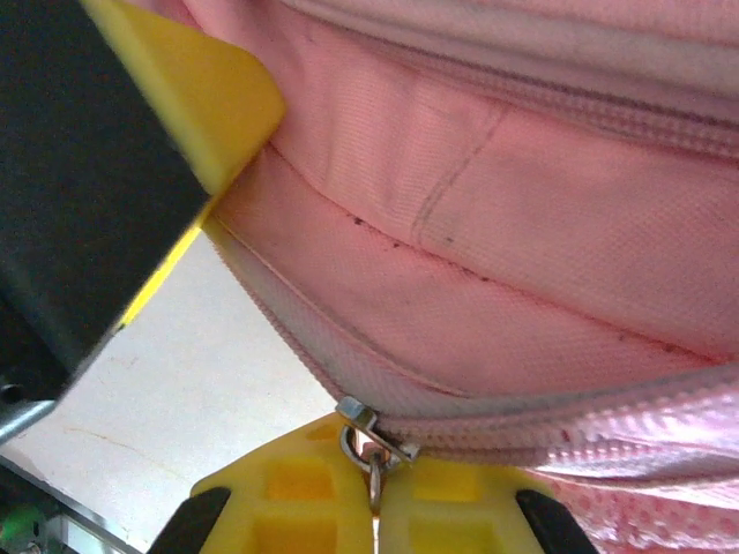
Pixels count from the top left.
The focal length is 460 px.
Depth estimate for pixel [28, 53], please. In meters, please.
I'd estimate 0.064 meters.
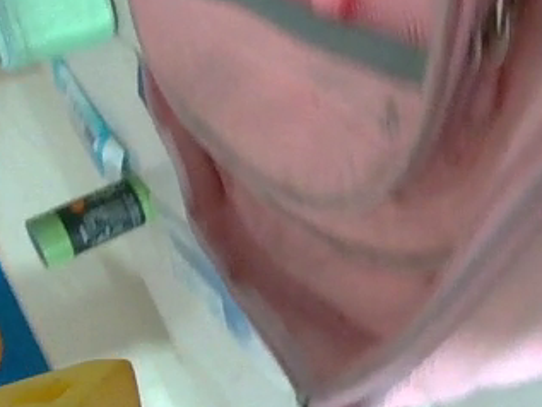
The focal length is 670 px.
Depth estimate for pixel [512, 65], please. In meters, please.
I'd estimate 0.139 meters.
